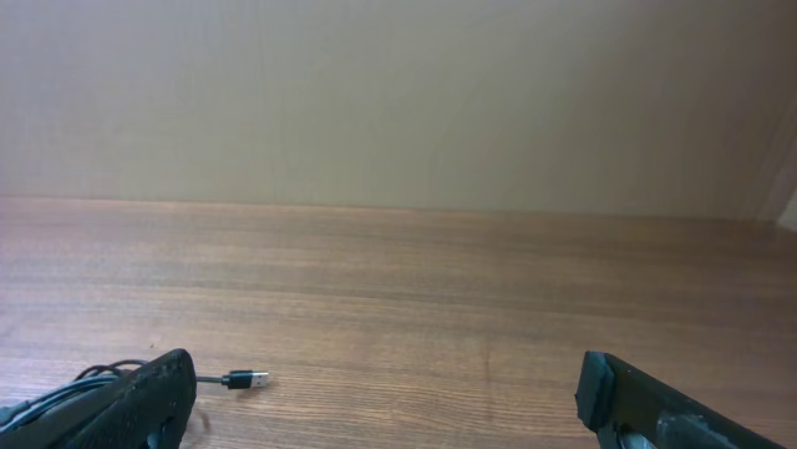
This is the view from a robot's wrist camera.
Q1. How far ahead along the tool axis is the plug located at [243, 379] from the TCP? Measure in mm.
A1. around 163 mm

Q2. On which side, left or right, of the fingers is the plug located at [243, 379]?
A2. left

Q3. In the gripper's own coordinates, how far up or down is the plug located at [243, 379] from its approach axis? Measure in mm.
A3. 171 mm down

